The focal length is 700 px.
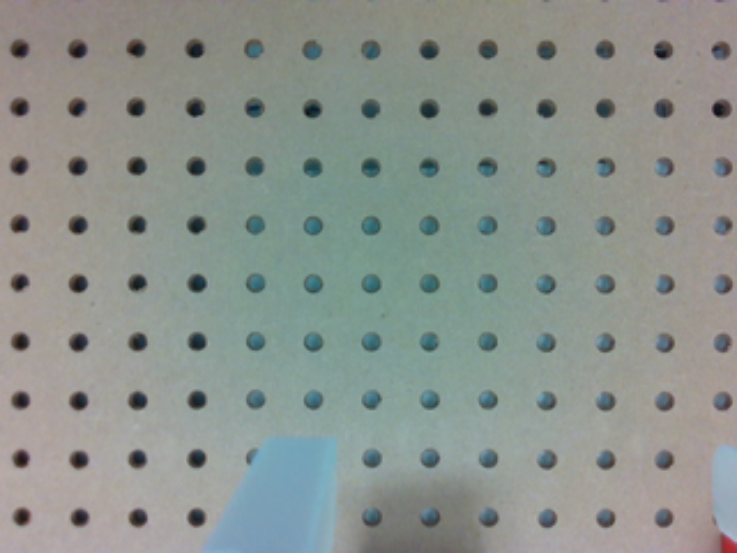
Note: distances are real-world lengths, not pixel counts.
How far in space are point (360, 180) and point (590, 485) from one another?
16.6 centimetres

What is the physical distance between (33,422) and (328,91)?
0.633 feet

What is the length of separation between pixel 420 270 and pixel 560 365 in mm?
74

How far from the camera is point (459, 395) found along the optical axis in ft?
1.014

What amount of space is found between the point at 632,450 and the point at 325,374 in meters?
0.137

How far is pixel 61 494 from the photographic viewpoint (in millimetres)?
310

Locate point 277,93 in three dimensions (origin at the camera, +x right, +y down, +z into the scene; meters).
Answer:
(-0.040, -0.079, 0.309)

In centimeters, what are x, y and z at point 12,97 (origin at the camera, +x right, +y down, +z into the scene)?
(-15.5, -7.7, 30.9)

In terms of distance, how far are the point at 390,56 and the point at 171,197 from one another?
0.113 m

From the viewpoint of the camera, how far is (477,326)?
309 millimetres

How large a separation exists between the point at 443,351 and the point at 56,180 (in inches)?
7.24

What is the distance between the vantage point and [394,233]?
12.15 inches

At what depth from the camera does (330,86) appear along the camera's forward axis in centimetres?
30.8

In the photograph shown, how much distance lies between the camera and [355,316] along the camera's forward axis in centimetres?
30.9

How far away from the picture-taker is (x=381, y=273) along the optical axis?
12.14 inches

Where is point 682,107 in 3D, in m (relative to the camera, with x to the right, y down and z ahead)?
(0.135, -0.073, 0.309)

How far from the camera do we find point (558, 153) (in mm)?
309

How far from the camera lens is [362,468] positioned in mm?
309
